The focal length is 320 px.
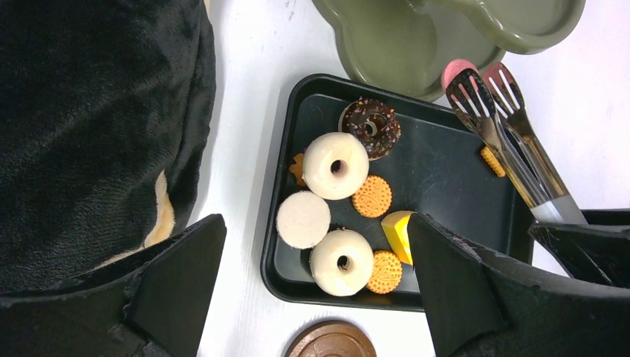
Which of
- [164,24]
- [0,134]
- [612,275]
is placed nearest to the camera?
[0,134]

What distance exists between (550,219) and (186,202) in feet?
1.020

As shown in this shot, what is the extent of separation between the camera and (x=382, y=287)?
365 mm

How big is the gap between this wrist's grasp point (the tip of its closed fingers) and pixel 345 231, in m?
0.198

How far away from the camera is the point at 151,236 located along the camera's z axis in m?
0.244

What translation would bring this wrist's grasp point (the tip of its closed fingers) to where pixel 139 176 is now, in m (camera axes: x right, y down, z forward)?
(-0.110, -0.020, 0.049)

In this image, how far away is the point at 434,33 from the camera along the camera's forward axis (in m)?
0.404

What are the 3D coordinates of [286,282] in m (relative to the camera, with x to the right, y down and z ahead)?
(-0.036, 0.110, 0.344)

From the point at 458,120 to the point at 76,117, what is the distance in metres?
0.380

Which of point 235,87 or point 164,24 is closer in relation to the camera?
point 164,24

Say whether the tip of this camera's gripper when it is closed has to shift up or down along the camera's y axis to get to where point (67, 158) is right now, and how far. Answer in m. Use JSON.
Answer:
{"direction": "up", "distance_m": 0.029}

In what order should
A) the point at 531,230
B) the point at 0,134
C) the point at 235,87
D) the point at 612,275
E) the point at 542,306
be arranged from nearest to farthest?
1. the point at 542,306
2. the point at 0,134
3. the point at 612,275
4. the point at 531,230
5. the point at 235,87

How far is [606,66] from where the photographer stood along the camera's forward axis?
1.622 ft

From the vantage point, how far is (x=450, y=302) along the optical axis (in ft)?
0.338

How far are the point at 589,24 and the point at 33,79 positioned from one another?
0.670 metres

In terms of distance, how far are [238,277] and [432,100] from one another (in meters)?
0.306

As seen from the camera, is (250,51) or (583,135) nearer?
(250,51)

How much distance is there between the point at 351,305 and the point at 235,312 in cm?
12.2

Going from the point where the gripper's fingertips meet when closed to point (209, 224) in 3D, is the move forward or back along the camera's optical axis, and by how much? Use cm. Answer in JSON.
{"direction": "back", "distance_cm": 2.3}

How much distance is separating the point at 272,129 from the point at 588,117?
0.477 metres

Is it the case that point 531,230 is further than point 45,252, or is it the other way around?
point 531,230

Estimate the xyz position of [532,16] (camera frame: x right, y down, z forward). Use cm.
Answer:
(18.4, -14.1, 27.5)

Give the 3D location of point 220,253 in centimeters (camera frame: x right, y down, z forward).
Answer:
(-4.5, 3.3, 14.3)

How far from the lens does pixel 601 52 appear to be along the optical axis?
49.2 cm

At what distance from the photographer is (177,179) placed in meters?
0.267

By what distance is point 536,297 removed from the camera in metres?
0.063

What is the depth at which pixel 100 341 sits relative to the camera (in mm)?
63
